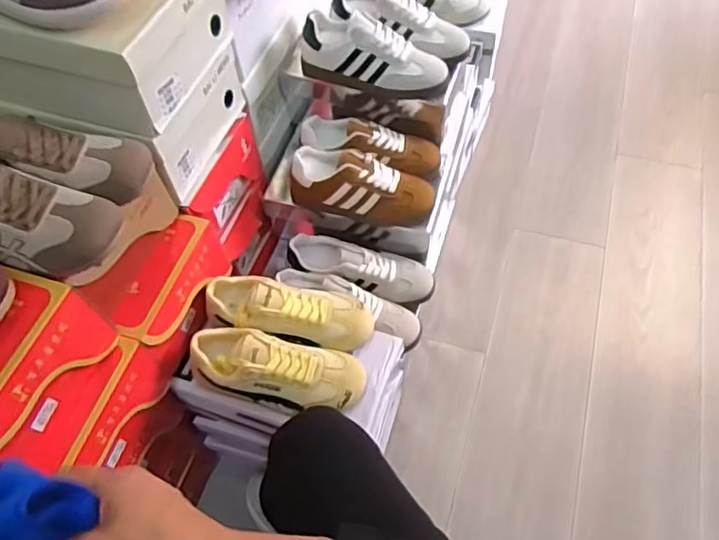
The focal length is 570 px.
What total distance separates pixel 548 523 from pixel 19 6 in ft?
3.295

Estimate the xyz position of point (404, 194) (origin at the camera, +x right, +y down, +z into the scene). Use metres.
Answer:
(0.072, -0.111, 0.858)

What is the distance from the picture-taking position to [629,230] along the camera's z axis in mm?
1225

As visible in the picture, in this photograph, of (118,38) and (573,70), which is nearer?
(118,38)

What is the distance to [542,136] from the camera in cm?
139.0

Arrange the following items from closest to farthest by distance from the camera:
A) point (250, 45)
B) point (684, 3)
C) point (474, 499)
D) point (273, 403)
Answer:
1. point (273, 403)
2. point (250, 45)
3. point (474, 499)
4. point (684, 3)

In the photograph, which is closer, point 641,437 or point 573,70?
point 641,437

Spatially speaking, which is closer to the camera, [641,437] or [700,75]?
[641,437]

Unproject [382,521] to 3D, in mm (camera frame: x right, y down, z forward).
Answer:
(25, 245, 539)

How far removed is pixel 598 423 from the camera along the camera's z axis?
3.255ft

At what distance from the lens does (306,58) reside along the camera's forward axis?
88.3cm

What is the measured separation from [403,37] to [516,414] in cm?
67.5

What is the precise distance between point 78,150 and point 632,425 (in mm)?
961

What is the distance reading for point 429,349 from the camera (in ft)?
3.586

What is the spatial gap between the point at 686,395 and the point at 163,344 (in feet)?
2.982

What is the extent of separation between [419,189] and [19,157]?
50.9cm

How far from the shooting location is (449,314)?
113.1 centimetres

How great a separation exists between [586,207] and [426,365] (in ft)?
1.793

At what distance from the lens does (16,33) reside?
2.110ft

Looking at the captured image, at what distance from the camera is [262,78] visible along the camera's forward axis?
88.7cm

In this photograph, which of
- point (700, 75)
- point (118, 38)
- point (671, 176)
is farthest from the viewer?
point (700, 75)

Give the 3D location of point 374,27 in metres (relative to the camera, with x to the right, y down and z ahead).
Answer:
(0.026, -0.352, 0.848)

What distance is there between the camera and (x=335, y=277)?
83.6 cm
